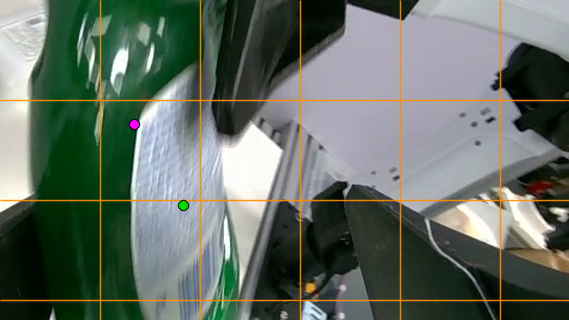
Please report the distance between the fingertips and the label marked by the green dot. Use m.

The label marked by the green dot is 0.027 m away.

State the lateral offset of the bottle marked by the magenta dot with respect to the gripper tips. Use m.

0.017 m left, roughly.

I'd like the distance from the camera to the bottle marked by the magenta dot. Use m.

Depth: 0.104 m.

